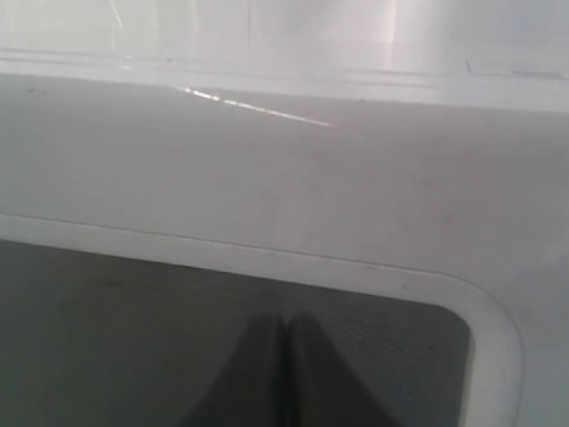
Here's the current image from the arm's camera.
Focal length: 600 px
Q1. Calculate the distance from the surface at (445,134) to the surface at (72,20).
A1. 53.7 cm.

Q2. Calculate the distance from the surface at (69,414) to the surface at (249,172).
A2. 13.8 cm.

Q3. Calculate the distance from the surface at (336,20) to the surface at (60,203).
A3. 41.9 cm.

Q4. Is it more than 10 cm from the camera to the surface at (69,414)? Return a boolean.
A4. True

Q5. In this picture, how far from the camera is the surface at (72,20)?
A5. 59.5 cm.

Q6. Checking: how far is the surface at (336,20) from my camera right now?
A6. 55.1 cm.

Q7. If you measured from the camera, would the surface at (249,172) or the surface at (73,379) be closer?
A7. The surface at (249,172).

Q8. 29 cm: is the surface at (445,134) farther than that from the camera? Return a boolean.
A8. False

